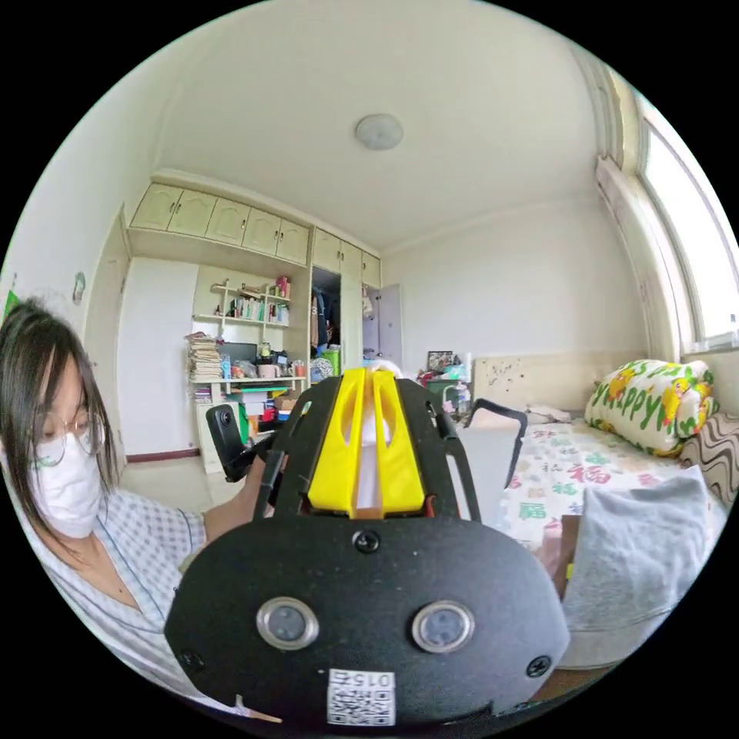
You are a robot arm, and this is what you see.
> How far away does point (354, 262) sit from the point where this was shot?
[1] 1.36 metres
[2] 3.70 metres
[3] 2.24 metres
[2] 3.70 metres
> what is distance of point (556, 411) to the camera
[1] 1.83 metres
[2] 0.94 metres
[1] 1.83 metres
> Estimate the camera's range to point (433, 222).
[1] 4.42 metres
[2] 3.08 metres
[2] 3.08 metres
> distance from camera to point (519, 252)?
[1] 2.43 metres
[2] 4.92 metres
[1] 2.43 metres
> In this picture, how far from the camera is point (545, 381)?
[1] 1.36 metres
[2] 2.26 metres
[2] 2.26 metres
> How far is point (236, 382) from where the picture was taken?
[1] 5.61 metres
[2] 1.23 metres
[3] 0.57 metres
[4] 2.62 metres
[4] 2.62 metres
